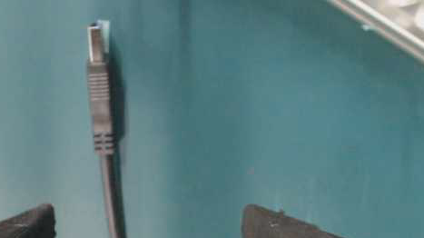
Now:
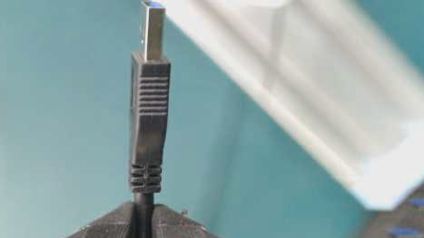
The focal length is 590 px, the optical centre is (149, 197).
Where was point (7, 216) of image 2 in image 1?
out of view
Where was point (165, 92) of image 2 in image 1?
moved
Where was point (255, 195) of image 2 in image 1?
out of view
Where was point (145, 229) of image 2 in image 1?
moved
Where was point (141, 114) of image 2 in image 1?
moved
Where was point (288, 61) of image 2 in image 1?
out of view
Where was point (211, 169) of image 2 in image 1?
out of view
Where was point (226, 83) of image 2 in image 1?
out of view
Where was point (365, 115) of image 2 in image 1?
out of view
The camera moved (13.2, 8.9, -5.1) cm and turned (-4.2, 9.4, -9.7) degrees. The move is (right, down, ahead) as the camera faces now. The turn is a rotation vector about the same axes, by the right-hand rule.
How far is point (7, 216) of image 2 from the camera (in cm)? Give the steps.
In image 1: out of view, so can't triangulate
Depth by eye ≈ 34.6 cm
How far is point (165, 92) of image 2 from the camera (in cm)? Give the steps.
In image 1: it moved, so can't triangulate
Depth by eye ≈ 15.1 cm
